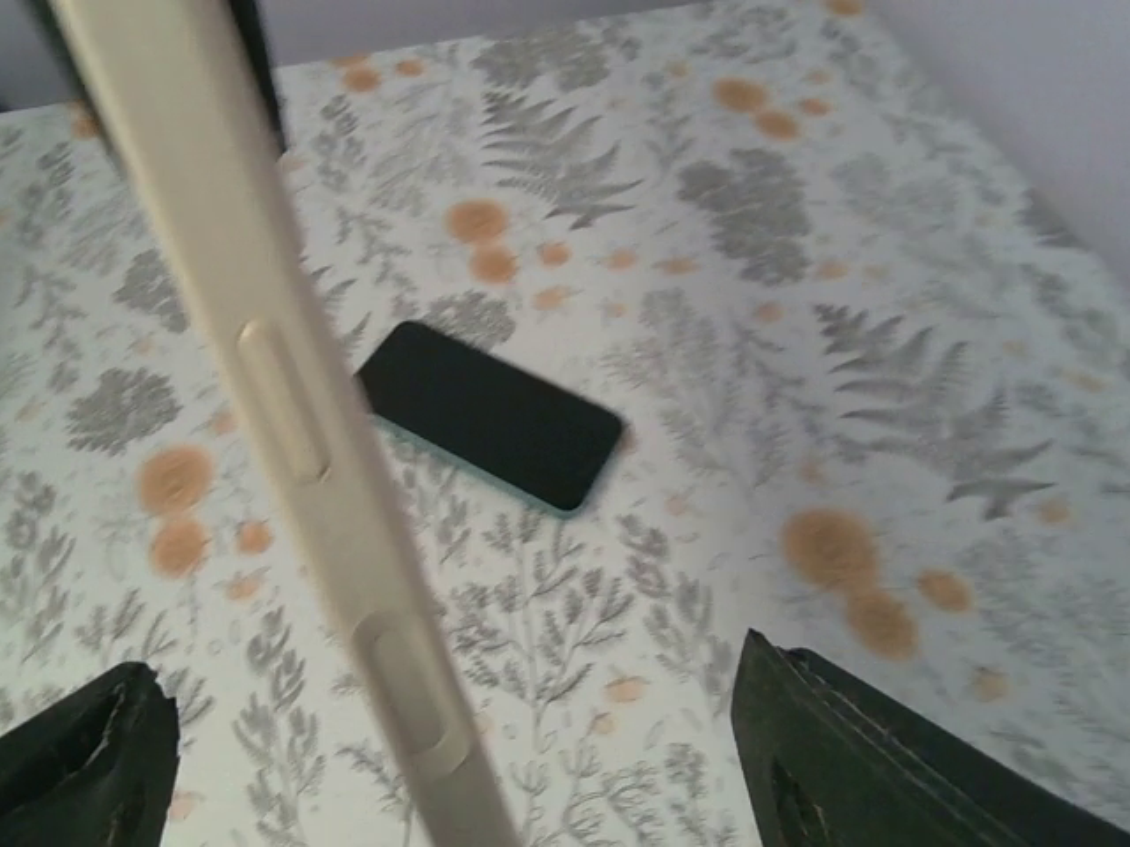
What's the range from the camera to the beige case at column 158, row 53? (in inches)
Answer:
3.1 inches.
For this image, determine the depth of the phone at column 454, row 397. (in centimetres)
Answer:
It's about 42.0 centimetres away.
